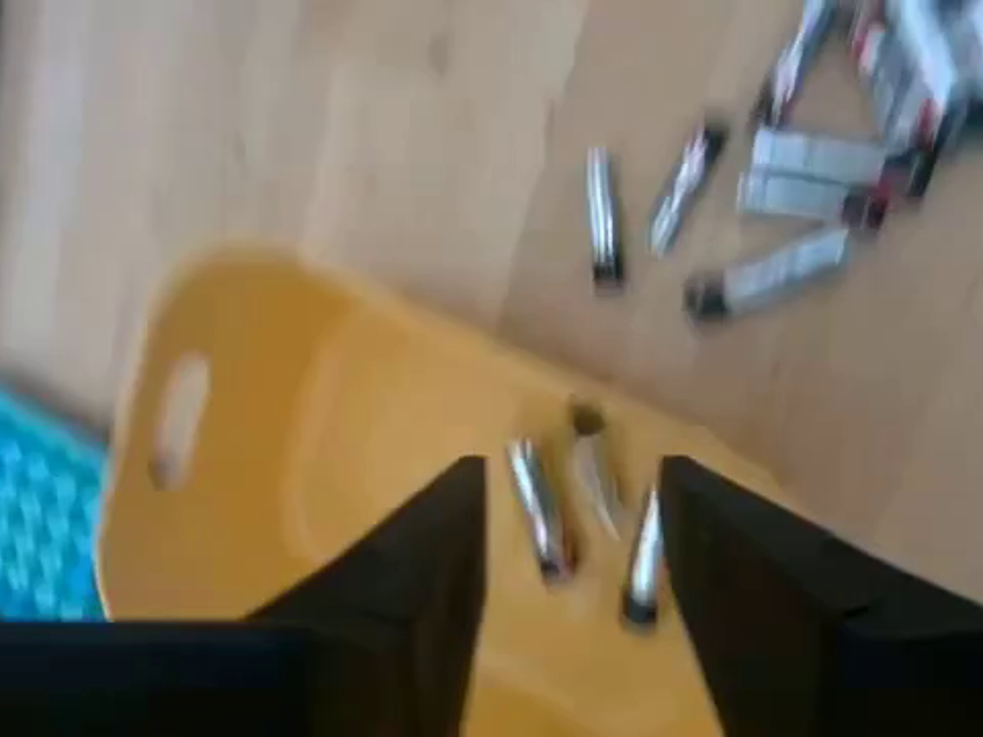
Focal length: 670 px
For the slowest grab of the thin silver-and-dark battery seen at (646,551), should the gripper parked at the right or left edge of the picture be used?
left

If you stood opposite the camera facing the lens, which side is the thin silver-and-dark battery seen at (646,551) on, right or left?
left

